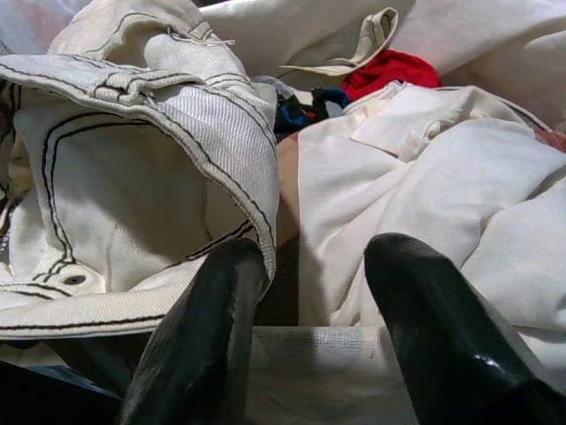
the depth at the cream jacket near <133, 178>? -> about 16.1 cm
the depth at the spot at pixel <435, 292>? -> about 7.0 cm
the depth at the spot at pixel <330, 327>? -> about 14.5 cm
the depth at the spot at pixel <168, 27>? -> about 19.6 cm
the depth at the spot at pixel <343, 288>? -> about 16.6 cm
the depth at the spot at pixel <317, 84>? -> about 37.1 cm
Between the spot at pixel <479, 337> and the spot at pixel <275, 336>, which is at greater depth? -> the spot at pixel <275, 336>
